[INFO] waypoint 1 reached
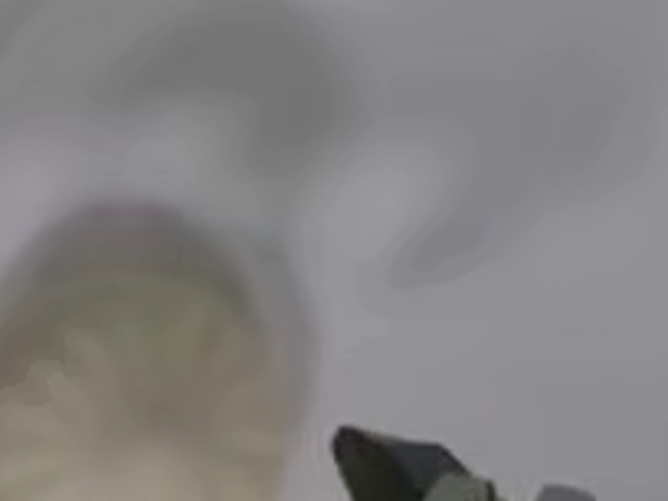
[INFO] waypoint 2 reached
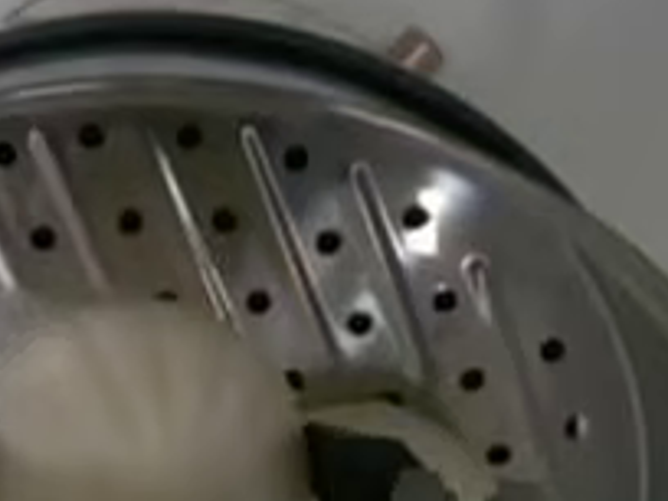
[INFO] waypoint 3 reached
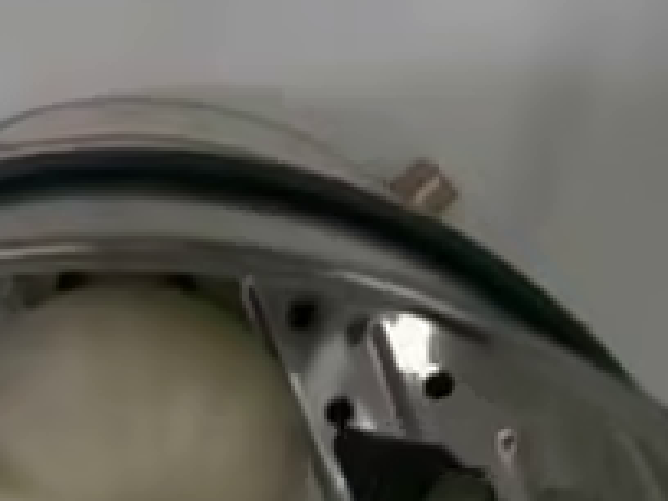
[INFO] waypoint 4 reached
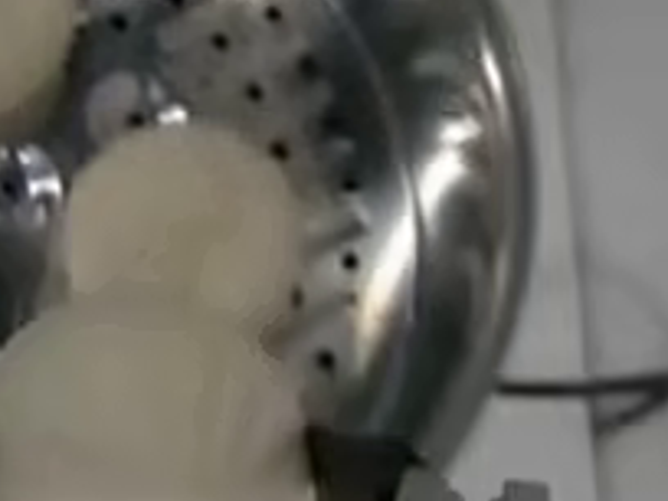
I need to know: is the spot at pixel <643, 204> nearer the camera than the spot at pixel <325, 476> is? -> No.
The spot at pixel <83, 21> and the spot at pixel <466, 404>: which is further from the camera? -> The spot at pixel <83, 21>, it's more distant.
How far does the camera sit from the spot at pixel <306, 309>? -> 0.362 metres from the camera.
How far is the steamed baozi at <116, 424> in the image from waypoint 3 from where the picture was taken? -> I'd estimate 0.226 metres.
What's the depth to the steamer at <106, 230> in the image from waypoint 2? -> It's roughly 0.278 metres from the lens.
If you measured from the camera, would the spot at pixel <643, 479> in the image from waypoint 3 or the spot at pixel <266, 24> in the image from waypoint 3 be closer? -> The spot at pixel <643, 479> in the image from waypoint 3, by the look of it.
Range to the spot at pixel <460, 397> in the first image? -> It's roughly 0.302 metres from the lens.
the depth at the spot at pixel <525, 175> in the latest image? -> That's 0.321 metres.
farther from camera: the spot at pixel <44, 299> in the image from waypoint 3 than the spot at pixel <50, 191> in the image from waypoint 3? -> Yes.
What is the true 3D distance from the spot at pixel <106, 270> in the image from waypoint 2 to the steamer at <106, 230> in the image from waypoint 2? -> Looks like 0.011 metres.
